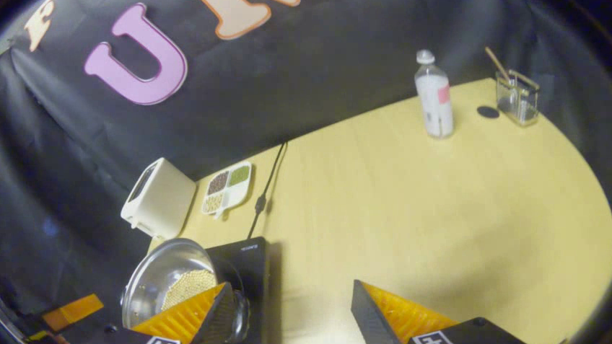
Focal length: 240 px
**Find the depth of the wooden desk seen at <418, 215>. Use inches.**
12.8 in

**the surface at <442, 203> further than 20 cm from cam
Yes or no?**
yes

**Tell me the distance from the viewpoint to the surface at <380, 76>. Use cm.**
47.4 cm

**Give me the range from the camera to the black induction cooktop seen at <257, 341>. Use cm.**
23.2 cm

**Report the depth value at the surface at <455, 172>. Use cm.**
34.4 cm

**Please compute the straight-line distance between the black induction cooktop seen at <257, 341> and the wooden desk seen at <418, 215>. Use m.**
0.320 m

